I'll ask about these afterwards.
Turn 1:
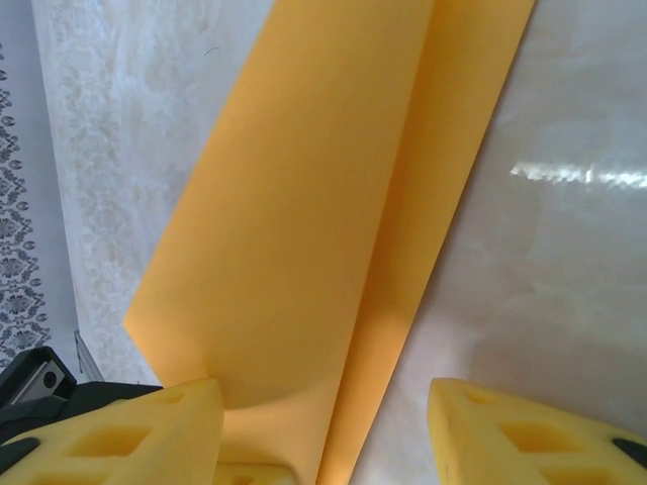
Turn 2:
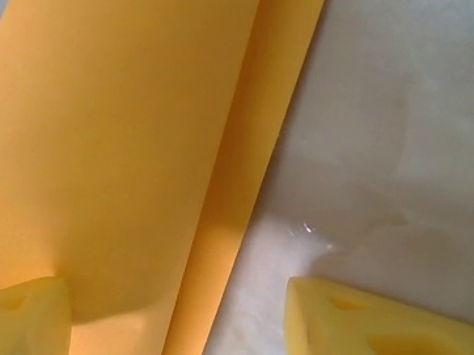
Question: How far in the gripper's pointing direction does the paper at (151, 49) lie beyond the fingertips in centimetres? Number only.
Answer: 1.8

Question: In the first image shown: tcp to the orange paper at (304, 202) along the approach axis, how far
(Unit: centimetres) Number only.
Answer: 1.7

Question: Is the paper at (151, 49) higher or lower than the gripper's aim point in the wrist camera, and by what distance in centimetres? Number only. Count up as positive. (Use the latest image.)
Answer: 4.2

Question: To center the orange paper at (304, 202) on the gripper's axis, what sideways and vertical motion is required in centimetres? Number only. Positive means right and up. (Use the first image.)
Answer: (-0.5, 4.2)

